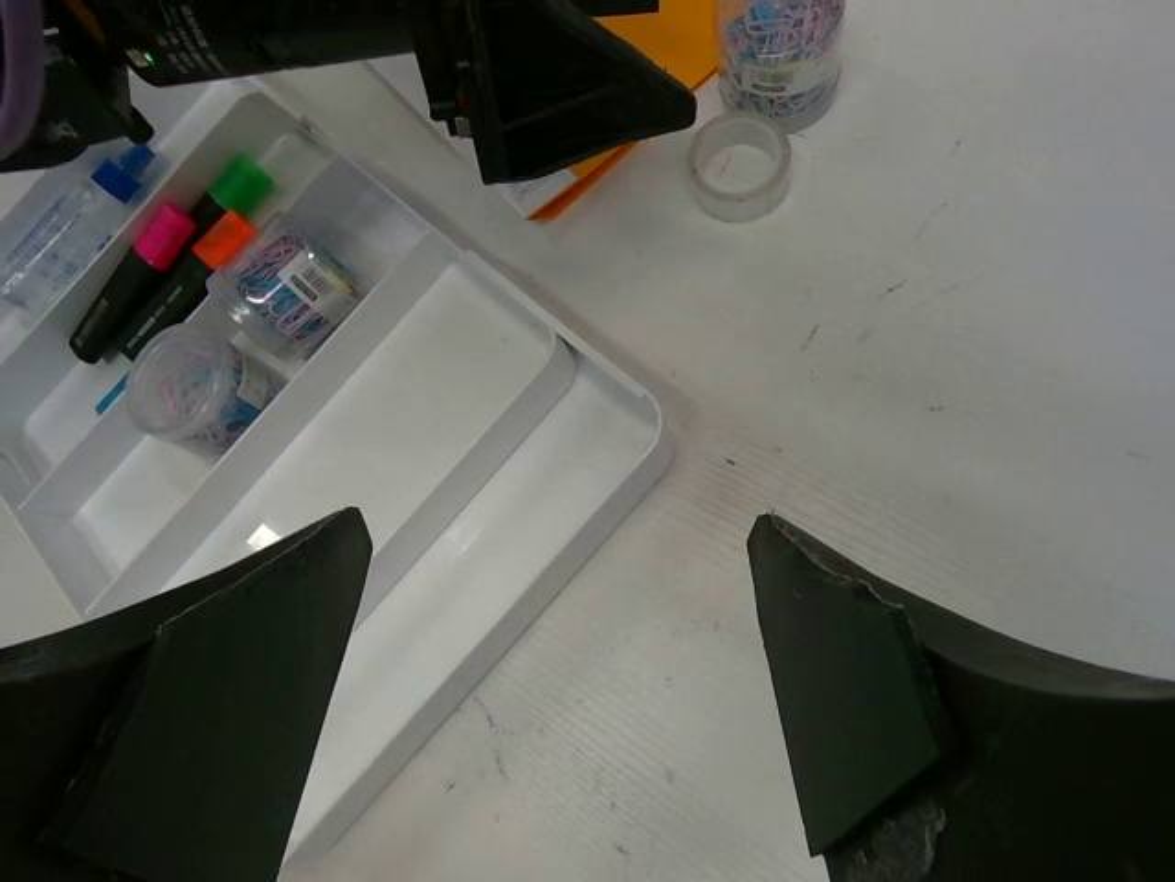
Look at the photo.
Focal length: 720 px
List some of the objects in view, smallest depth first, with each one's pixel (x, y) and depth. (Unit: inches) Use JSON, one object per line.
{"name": "clear plastic bottle", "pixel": [779, 59], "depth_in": 12.5}
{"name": "white plastic tray", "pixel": [487, 451], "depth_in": 13.2}
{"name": "clear tape roll", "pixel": [720, 133], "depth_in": 14.2}
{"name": "pink highlighter", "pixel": [153, 252], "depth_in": 16.1}
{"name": "orange highlighter", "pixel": [184, 287], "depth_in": 16.3}
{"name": "green highlighter", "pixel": [243, 184], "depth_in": 16.6}
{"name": "clear plastic bottle", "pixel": [72, 232], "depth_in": 17.5}

